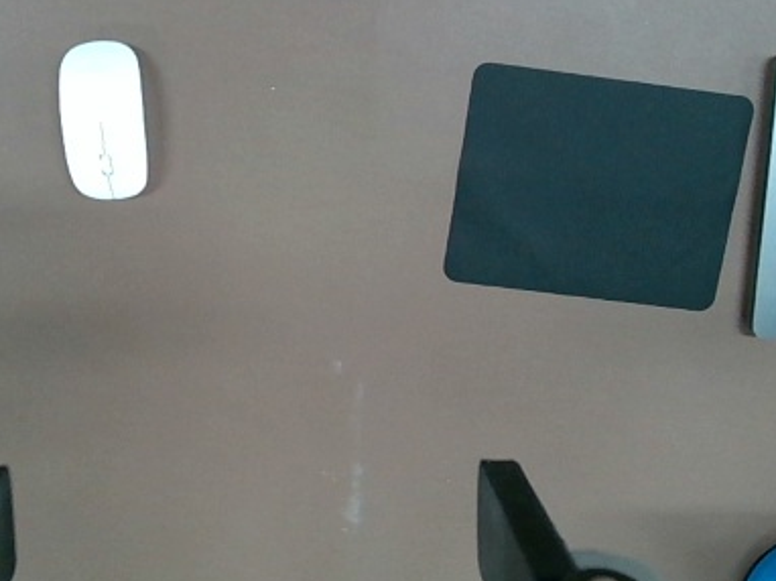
narrower than 10 cm, the mouse at 100,80? (yes/no)
=> Yes.
I'd like the distance from the camera to the mouse at 100,80. Answer in cm. Tell me briefly.
=> Maybe 55.4 cm.
So how long's the mouse at 100,80 in cm? Tell me briefly.
=> Approximately 11.1 cm.
